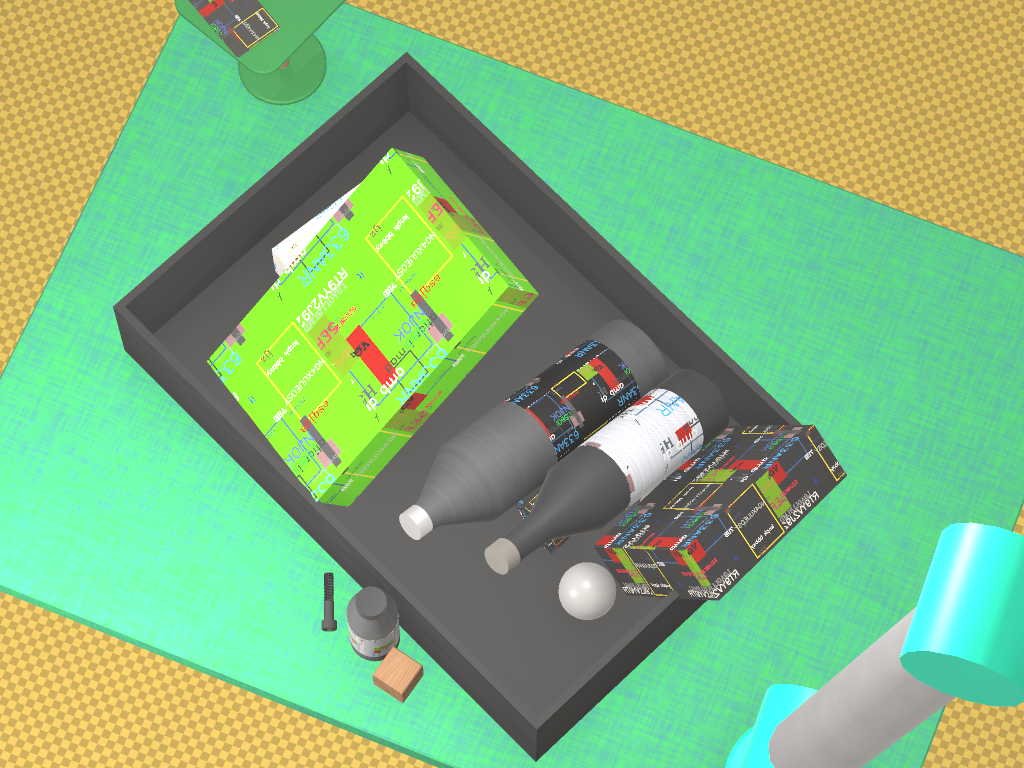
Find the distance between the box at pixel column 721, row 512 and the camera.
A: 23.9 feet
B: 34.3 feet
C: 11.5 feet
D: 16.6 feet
C
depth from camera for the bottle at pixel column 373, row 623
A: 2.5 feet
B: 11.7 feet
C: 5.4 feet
B
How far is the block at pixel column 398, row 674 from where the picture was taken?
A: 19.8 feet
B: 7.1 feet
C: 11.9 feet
C
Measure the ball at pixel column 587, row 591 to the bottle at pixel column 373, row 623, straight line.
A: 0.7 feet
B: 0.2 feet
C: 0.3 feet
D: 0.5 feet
A
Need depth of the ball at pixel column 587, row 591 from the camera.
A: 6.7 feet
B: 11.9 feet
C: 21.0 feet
B
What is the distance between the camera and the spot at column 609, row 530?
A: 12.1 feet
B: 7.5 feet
A
